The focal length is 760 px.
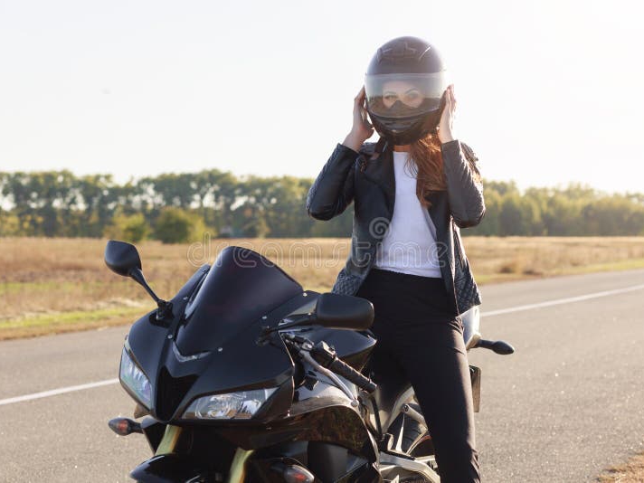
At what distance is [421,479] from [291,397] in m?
1.31

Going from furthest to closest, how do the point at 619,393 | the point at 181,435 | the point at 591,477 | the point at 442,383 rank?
1. the point at 619,393
2. the point at 591,477
3. the point at 442,383
4. the point at 181,435

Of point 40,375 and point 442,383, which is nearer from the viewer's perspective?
point 442,383

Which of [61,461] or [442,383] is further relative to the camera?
[61,461]

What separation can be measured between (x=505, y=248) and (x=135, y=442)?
5186 centimetres

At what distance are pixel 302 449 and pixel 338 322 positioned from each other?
1.70 ft

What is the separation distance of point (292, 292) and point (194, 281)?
369mm

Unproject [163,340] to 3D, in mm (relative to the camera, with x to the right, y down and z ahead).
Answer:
(-518, 323, 2497)

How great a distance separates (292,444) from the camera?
2.53 m

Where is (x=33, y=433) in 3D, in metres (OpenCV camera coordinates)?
(-2.13, 1.42, 5.65)

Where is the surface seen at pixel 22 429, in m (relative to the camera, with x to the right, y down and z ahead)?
(-2.27, 1.42, 5.78)

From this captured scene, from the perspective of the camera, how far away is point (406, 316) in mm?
3161

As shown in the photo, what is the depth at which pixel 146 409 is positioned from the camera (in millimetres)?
2386

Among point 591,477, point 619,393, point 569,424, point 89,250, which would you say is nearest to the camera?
point 591,477

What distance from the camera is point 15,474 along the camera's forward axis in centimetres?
474

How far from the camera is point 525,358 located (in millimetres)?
8838

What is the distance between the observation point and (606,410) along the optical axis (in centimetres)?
646

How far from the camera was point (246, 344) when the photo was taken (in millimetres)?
2379

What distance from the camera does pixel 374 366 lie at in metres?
3.25

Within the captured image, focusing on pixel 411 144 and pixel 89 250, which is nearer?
pixel 411 144

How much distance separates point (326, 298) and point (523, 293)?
15.2 metres

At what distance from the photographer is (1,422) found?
5975mm

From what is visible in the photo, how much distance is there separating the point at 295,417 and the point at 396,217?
1.10 m
